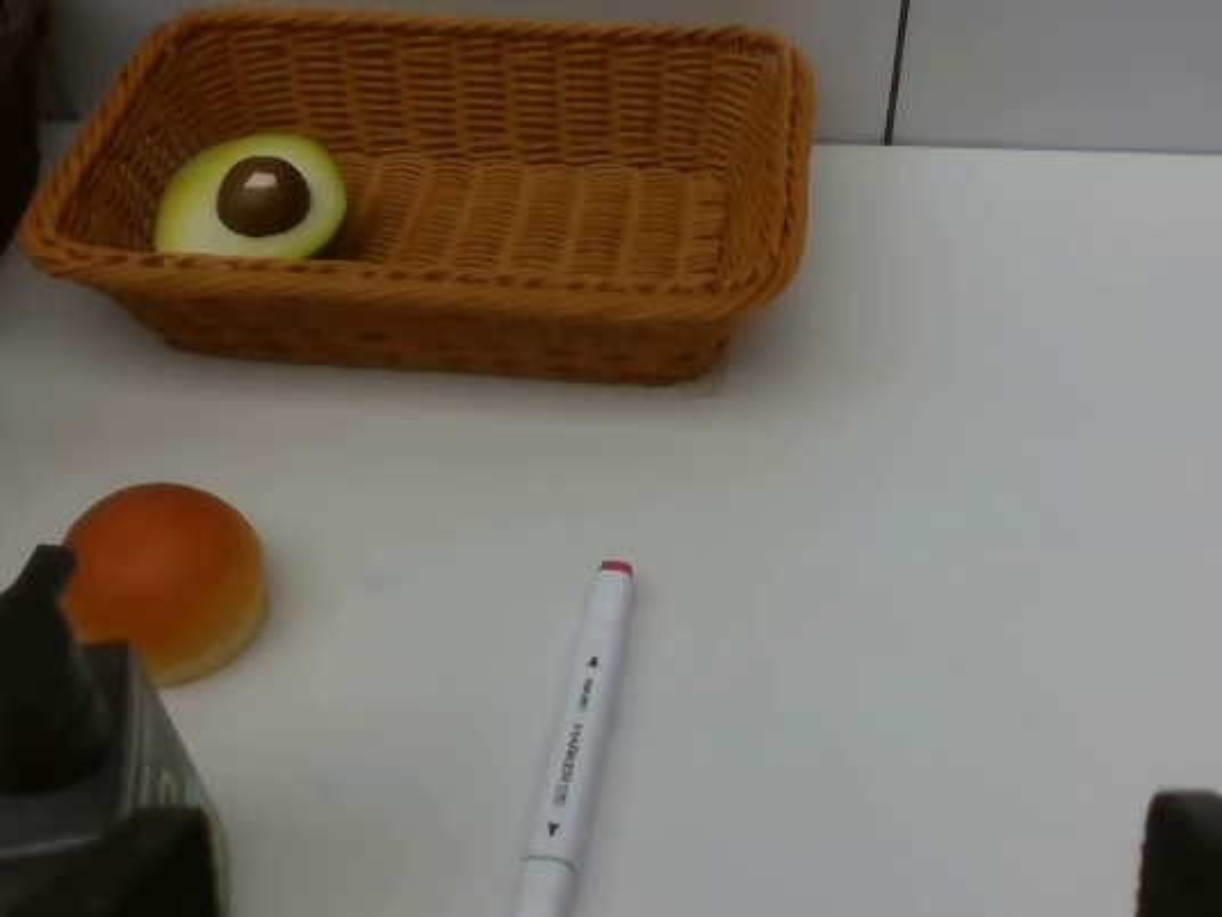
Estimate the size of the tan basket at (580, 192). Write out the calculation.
True span ≈ 29.4 cm
Opposite edges: (51, 177), (802, 210)
Span in pixels = √((802 − 51)² + (210 − 177)²) = 752 px
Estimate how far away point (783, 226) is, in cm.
52.5
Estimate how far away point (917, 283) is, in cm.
59.6
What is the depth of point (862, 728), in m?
0.445
